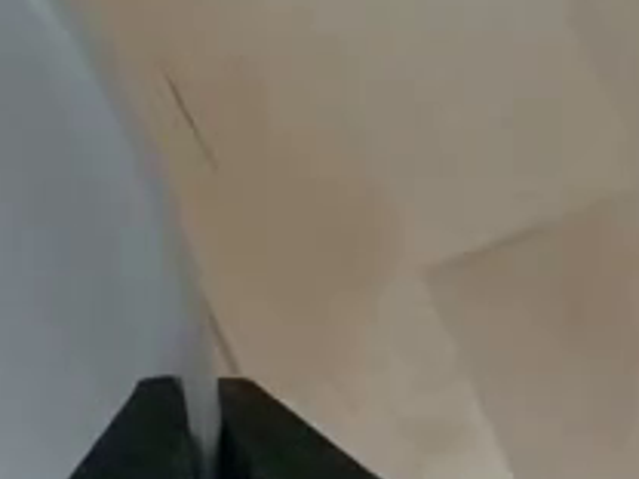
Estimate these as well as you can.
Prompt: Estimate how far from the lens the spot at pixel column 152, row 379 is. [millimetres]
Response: 105 millimetres

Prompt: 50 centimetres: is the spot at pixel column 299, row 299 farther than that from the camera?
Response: nope

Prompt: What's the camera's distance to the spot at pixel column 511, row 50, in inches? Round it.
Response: 8 inches

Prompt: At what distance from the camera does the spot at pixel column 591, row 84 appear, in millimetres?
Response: 208 millimetres

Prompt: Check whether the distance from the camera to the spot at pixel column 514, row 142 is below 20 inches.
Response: yep

